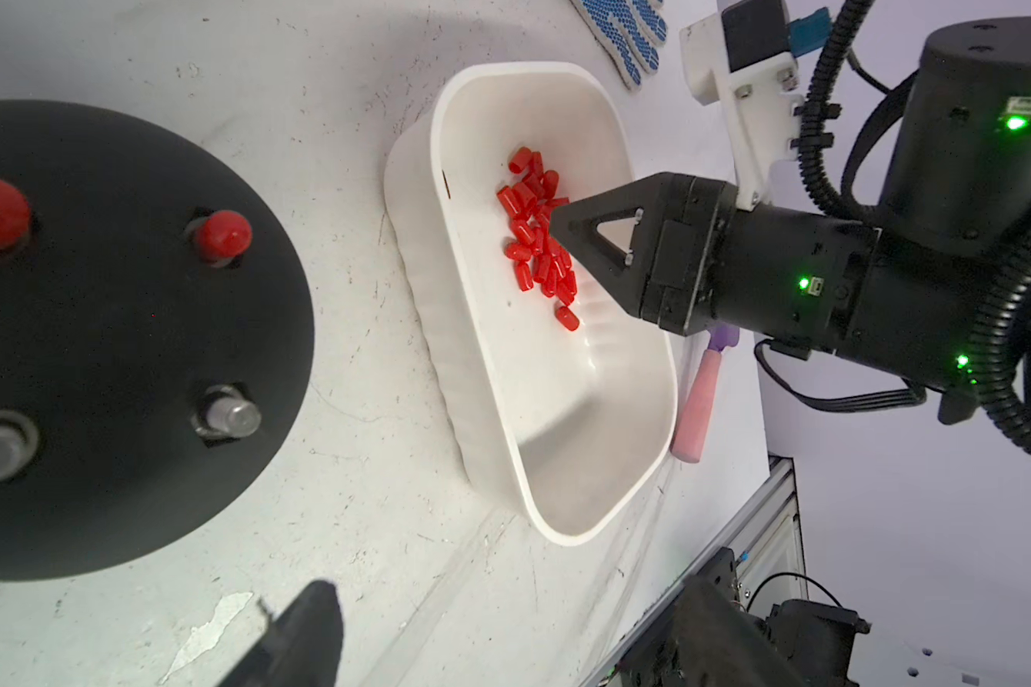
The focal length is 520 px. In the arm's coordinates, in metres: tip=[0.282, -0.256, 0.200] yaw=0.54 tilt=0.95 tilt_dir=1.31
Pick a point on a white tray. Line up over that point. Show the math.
White tray: at (558, 401)
Spot straight below the gripper: (221, 486)
Offset right in the image ≈ 0.217 m
Offset up in the image ≈ 0.030 m
Image right, in the arm's axes = (cos(yaw), sin(yaw)) = (cos(0.54), sin(0.54)) = (0.858, 0.514)
Image up, in the arm's axes = (-sin(yaw), cos(yaw)) = (-0.514, 0.858)
Move = offset right × image right + offset up × image up = 0.217 × (0.858, 0.514) + 0.030 × (-0.514, 0.858) = (0.171, 0.137) m
Goal = tip + move = (0.282, -0.256) + (0.171, 0.137) = (0.453, -0.119) m
Distance to move = √(0.171² + 0.137²) = 0.219 m
Lined up before moving (within 0.02 m)? 0.219 ≥ 0.02, so no
